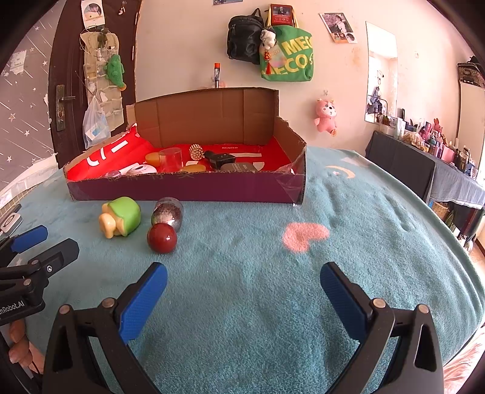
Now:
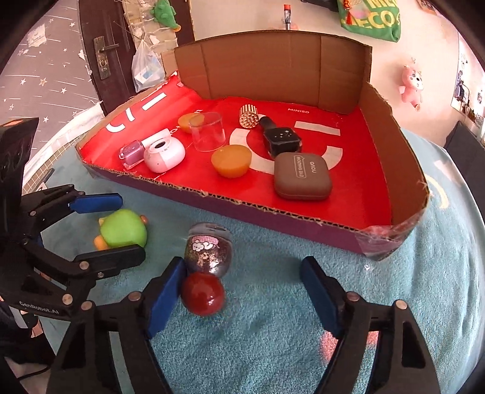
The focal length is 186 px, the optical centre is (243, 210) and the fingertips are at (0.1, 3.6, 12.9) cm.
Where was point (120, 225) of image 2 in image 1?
[124, 203]
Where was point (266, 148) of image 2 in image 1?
[213, 167]
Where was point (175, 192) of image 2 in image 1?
[157, 181]
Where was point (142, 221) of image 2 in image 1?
[137, 206]
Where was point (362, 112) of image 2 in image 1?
[276, 139]
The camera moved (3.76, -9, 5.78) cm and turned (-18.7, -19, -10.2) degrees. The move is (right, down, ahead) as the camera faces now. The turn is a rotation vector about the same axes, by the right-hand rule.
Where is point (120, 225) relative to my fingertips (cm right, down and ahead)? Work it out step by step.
Same point in image 1: (124, 203)
Lens distortion: large, but it mostly cancels out here
With the camera's turn undone = (124, 203) rotated by (18.7, 19, 10.2) degrees = (200, 129)
Parallax in y = 129 - 225 = -96 px
Pixels from centre = 129 - 210 = -81 px
Depth = (focal length * move down - pixels from centre * move ahead) / parallax = (186 * (-9) - (-81) * 5.78) / (-96) = (-1674 - (-468.18)) / (-96) = -1205.82 / (-96) = 12.6 cm
Right of the camera ≈ -9.9 cm
Down from the camera ≈ 1.2 cm
Offset = (right, down, depth) - fingertips = (-9.9, 1.2, 12.6) - (0.1, 3.6, 12.9) = (-10.0, -2.4, -0.3) cm
Is that point where the fingertips would close? no
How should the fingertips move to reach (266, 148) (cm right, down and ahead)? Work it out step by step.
Same point in image 1: (213, 167)
Lens distortion: small
With the camera's turn undone = (213, 167) rotated by (18.7, 19, 10.2) degrees = (291, 94)
Parallax in y = 94 - 148 = -54 px
Pixels from centre = 94 - 210 = -116 px
Depth = (focal length * move down - pixels from centre * move ahead) / parallax = (186 * (-9) - (-116) * 5.78) / (-54) = (-1674 - (-670.48)) / (-54) = -1003.52 / (-54) = 18.6 cm
Right of the camera ≈ 2.5 cm
Down from the camera ≈ -6.5 cm
Offset = (right, down, depth) - fingertips = (2.5, -6.5, 18.6) - (0.1, 3.6, 12.9) = (2.4, -10.1, 5.7) cm
Is that point where the fingertips would close? no
